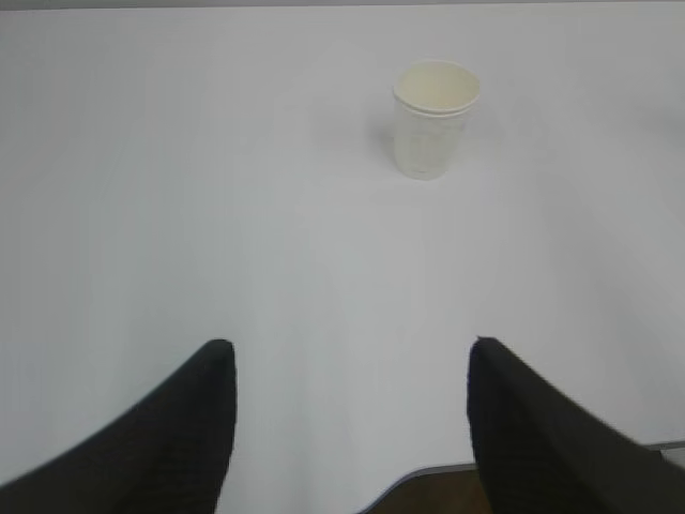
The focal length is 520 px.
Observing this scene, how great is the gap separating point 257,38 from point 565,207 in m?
0.396

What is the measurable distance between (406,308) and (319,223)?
0.357 feet

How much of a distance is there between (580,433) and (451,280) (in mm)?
349

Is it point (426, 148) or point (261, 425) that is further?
point (426, 148)

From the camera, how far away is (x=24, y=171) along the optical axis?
47.9 centimetres

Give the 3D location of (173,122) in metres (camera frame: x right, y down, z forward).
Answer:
(-0.169, -0.117, 0.529)

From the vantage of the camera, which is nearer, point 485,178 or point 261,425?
point 261,425

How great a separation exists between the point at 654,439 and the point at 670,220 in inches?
8.26

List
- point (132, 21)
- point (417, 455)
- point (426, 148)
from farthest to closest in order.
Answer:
point (132, 21) → point (426, 148) → point (417, 455)

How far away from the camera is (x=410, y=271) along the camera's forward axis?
42.7 cm

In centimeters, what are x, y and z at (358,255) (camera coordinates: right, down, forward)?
(1.3, 1.3, 43.5)

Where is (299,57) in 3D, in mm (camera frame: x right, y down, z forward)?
(-50, -209, 606)

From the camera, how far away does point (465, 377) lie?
370 mm

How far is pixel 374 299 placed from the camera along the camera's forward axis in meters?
0.409

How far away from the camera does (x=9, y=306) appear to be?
394 millimetres

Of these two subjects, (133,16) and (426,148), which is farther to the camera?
(133,16)

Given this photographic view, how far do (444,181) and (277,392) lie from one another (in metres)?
0.250

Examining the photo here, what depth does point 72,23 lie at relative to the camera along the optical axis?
2.072 feet

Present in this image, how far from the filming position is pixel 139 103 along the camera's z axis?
1.787 feet

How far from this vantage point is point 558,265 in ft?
1.430

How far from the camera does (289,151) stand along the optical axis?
509mm

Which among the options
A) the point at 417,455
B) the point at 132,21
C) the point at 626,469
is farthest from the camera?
the point at 132,21
